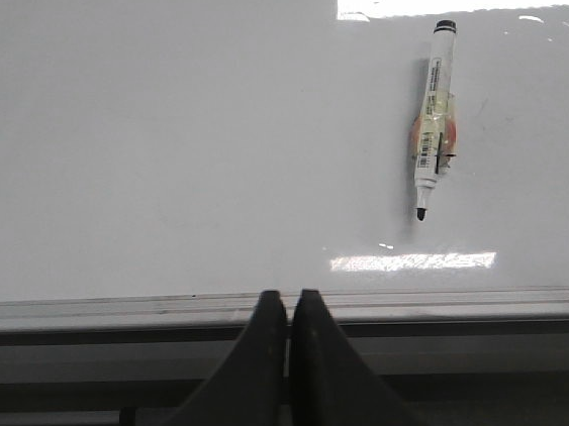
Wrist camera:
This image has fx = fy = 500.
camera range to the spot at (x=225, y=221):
0.339 m.
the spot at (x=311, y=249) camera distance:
0.335 m.
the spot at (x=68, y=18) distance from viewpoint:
0.368 m.
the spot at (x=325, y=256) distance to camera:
0.334 m.
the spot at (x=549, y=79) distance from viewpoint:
0.351 m.
